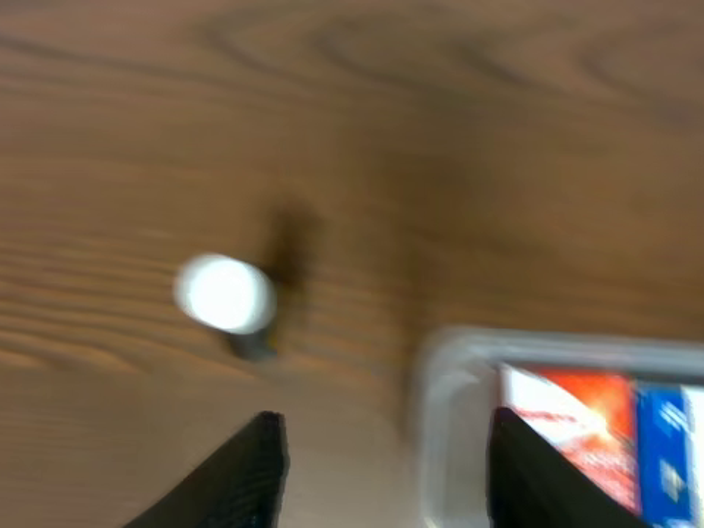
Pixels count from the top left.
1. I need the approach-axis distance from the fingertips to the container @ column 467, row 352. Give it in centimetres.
17.8 cm.
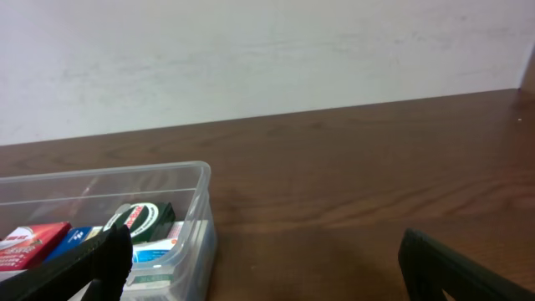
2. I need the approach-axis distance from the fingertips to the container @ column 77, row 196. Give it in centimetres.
19.0 cm.
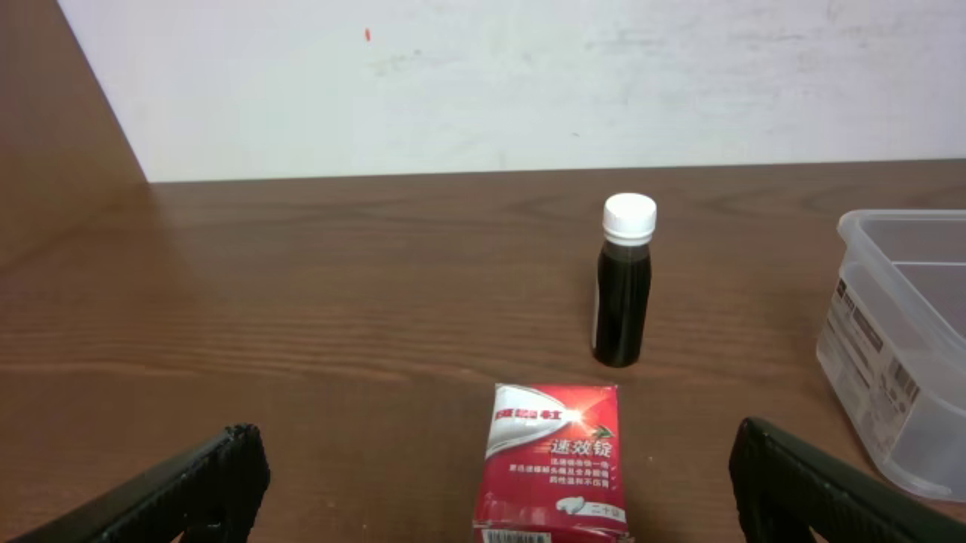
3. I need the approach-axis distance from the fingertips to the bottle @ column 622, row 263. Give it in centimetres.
19.2 cm.
